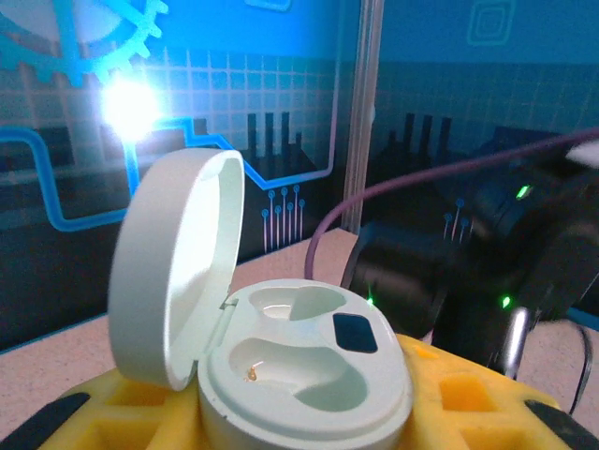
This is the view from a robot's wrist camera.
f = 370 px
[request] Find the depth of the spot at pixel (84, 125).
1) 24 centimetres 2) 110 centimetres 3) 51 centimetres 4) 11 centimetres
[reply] 3
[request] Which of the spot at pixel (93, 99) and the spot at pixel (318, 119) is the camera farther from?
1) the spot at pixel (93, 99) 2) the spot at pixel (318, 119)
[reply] 2
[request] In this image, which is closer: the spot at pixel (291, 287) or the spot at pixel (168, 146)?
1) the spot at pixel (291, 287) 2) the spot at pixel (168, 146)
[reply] 1
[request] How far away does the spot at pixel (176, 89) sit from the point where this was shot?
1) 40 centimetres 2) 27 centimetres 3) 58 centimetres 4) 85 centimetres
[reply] 3
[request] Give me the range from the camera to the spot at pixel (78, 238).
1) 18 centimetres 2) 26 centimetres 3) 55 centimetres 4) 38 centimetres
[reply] 3
